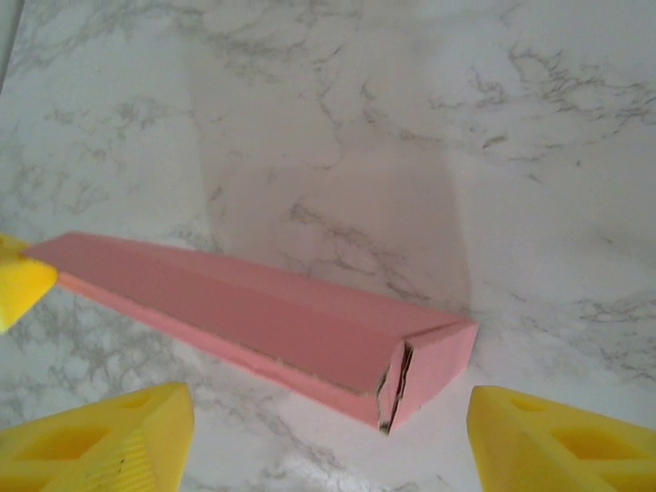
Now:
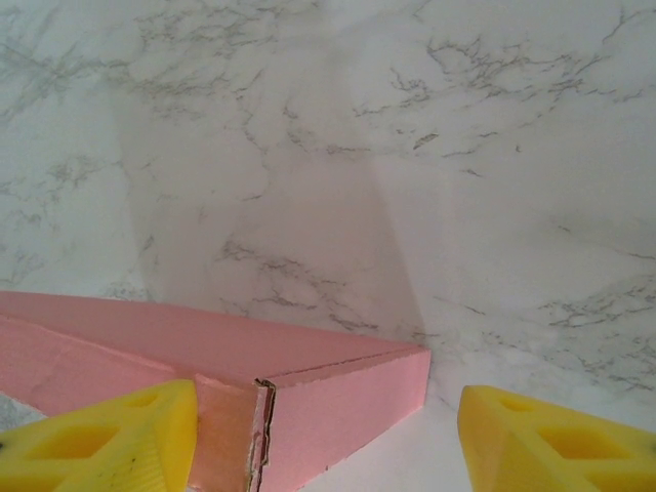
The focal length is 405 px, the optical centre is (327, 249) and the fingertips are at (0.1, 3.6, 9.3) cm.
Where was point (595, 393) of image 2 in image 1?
[606, 376]
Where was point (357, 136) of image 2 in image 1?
[430, 127]
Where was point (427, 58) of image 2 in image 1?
[508, 64]
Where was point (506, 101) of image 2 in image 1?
[576, 118]
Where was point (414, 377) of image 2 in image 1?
[463, 345]
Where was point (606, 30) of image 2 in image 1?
out of view
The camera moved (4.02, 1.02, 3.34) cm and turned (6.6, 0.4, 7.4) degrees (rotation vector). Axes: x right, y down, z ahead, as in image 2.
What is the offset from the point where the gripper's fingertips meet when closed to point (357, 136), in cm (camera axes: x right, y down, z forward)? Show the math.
In image 1: (430, 127)
Lens distortion: small
With the camera's turn undone = (430, 127) rotated by (-6.6, -0.4, -7.4) degrees = (411, 165)
Parallax in x = 411 − 357 = 54 px
Pixels from centre = 411 − 327 = 84 px
Depth = (focal length × move right − pixels from centre × move ahead) / parallax = (405 × 4.02 − 84 × 3.34) / 54 = (1628.1 − 280.56) / 54 = 1347.54 / 54 = 25.0 cm
Right of the camera = (x − centre x) × depth / focal length = (357 − 327) × 25.0 / 405 = 1.9 cm
Down from the camera = (y − centre y) × depth / focal length = (136 − 249) × 25.0 / 405 = -7.0 cm
Offset = (right, down, depth) − fingertips = (1.9, -7.0, 25.0) − (0.1, 3.6, 9.3) = (1.8, -10.6, 15.7) cm
Is that point where the fingertips would close? no
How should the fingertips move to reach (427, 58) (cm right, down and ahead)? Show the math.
In image 1: (508, 64)
Lens distortion: small
With the camera's turn undone = (508, 64) rotated by (-6.6, -0.4, -7.4) degrees = (475, 98)
Parallax in x = 475 − 427 = 48 px
Pixels from centre = 475 − 327 = 148 px
Depth = (focal length × move right − pixels from centre × move ahead) / parallax = (405 × 4.02 − 148 × 3.34) / 48 = (1628.1 − 494.32) / 48 = 1133.78 / 48 = 23.6 cm
Right of the camera = (x − centre x) × depth / focal length = (427 − 327) × 23.6 / 405 = 5.8 cm
Down from the camera = (y − centre y) × depth / focal length = (58 − 249) × 23.6 / 405 = -11.1 cm
Offset = (right, down, depth) − fingertips = (5.8, -11.1, 23.6) − (0.1, 3.6, 9.3) = (5.7, -14.7, 14.3) cm
Is that point where the fingertips would close? no
